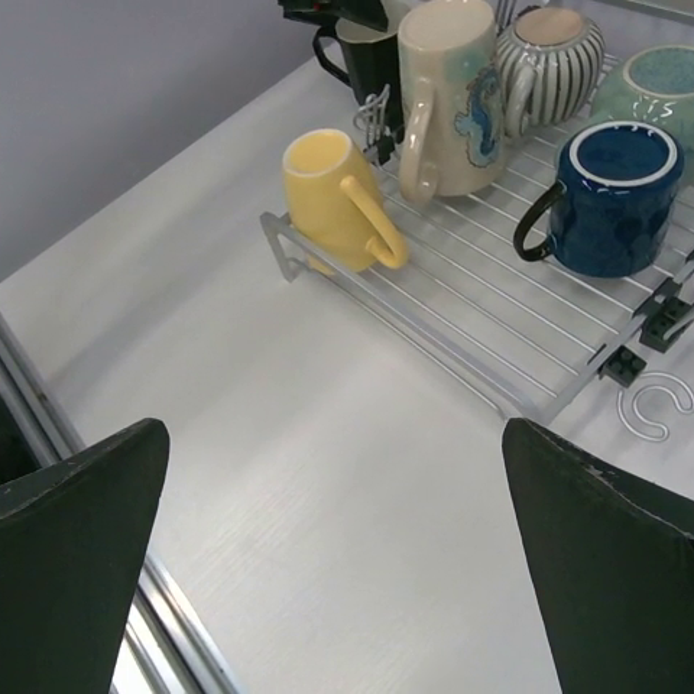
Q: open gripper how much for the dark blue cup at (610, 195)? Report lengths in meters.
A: Best guess: 0.086 meters.
